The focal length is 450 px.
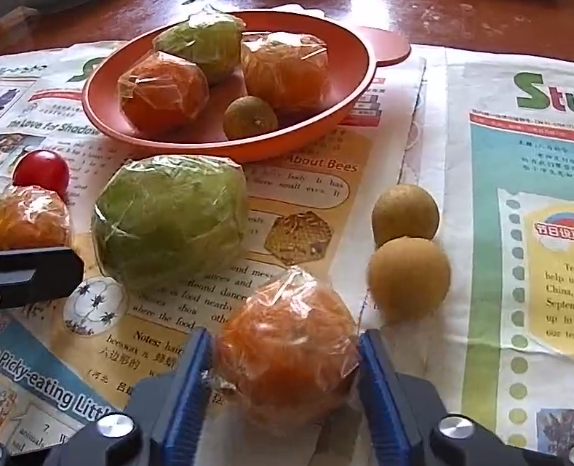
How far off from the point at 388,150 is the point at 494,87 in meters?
0.081

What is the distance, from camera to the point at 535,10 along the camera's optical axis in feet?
0.954

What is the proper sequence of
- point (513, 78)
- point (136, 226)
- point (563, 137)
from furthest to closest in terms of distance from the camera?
point (513, 78)
point (563, 137)
point (136, 226)

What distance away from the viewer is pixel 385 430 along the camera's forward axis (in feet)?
0.275

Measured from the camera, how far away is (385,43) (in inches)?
8.01

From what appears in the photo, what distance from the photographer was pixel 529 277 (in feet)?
0.451

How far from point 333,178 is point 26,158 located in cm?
14.3

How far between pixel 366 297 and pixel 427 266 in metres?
0.027

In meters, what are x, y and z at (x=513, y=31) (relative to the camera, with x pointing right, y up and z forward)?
(0.161, 0.143, 0.264)

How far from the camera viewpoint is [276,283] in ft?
0.383

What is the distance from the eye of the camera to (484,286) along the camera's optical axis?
13.8 cm

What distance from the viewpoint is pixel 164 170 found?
0.451 feet

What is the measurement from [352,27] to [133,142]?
130 millimetres

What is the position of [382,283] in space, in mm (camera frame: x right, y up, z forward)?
(27, -14, 125)

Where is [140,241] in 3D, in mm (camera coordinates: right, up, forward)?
(-44, -3, 129)

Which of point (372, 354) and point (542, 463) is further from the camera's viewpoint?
point (372, 354)

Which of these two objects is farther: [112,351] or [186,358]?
[112,351]

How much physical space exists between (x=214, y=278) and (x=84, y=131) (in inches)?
5.42

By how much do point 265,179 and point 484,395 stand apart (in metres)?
0.119

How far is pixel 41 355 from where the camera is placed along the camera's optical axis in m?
0.139

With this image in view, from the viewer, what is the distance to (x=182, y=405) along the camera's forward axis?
86 millimetres

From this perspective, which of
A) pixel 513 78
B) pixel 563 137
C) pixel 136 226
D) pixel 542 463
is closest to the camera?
pixel 542 463

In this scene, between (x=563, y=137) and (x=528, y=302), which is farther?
(x=563, y=137)
